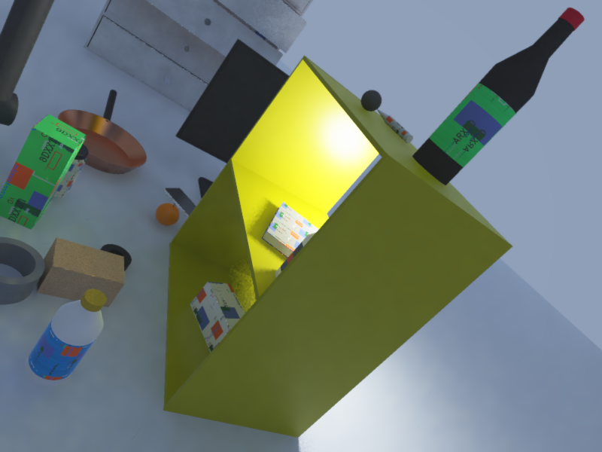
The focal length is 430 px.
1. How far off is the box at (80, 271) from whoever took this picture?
Looks like 29.1 inches.
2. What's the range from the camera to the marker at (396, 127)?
That's 35.2 inches.
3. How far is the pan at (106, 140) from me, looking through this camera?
Estimated at 49.4 inches.
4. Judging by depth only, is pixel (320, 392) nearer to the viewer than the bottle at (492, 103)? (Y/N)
N
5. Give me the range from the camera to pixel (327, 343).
It's roughly 28.1 inches from the lens.
